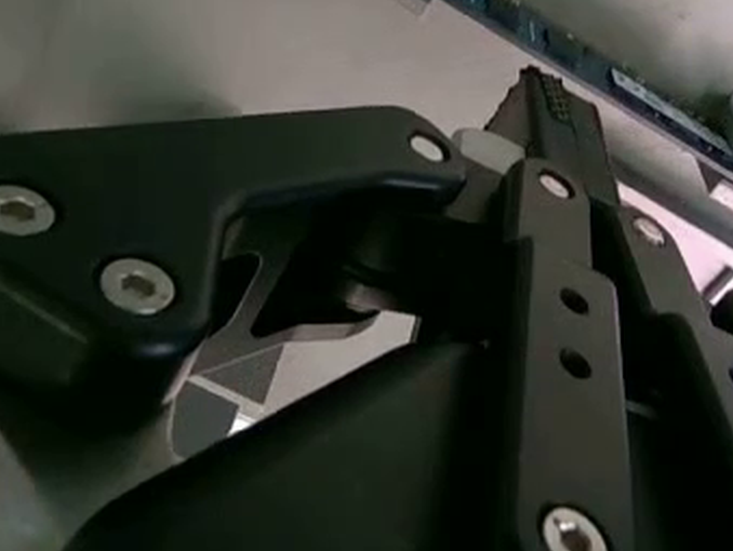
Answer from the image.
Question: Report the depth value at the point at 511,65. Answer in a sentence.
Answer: Relative to the camera, the point at 511,65 sits at a depth of 197 millimeters.

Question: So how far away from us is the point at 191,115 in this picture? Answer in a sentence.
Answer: Along the camera's viewing axis, the point at 191,115 is 219 millimeters out.

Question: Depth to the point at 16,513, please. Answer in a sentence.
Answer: The point at 16,513 lies at roughly 77 millimeters from the camera.

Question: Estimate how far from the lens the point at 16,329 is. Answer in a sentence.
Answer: In this image, the depth of the point at 16,329 is roughly 77 millimeters.

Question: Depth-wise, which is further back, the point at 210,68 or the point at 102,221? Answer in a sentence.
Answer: Of the point at 210,68 and the point at 102,221, the camera is farther from the point at 210,68.

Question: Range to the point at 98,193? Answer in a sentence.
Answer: In this image, the depth of the point at 98,193 is roughly 87 millimeters.

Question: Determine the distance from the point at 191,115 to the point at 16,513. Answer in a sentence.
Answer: The straight-line distance between the point at 191,115 and the point at 16,513 is 155 millimeters.

